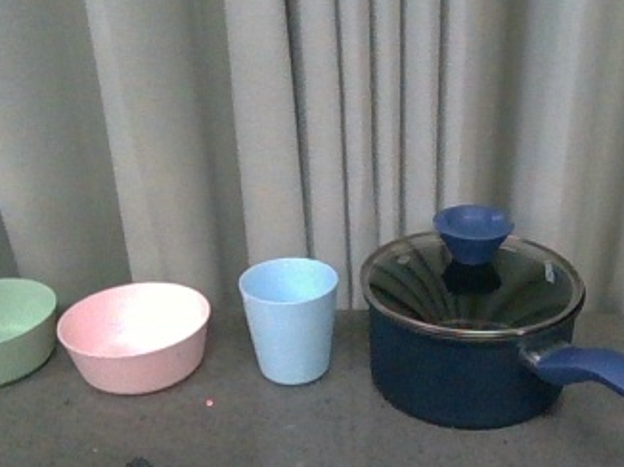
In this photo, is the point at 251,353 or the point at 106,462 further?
the point at 251,353

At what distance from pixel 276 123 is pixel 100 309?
0.220m

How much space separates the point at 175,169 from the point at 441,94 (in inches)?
9.29

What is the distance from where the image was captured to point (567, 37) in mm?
604

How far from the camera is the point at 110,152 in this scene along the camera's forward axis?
2.347ft

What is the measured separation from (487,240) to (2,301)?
433mm

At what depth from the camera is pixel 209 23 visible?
2.134 ft

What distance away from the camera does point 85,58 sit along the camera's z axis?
68.0 cm

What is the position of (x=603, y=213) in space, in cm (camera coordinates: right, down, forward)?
(27.4, -2.0, 69.6)

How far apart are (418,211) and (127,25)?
10.89 inches

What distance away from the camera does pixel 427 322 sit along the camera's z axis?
1.724ft

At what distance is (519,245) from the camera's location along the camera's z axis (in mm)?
629

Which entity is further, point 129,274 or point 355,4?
point 129,274

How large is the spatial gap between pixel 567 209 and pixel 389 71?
0.201 meters

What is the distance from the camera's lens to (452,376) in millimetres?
525

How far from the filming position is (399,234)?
0.696 m

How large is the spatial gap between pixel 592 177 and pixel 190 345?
0.380 meters

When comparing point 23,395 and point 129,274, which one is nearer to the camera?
point 23,395

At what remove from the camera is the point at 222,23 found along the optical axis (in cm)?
64.0

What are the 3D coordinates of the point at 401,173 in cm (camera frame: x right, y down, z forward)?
(7.9, -5.1, 67.1)

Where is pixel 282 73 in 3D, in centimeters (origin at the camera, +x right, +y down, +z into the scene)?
(-2.1, -12.5, 63.1)
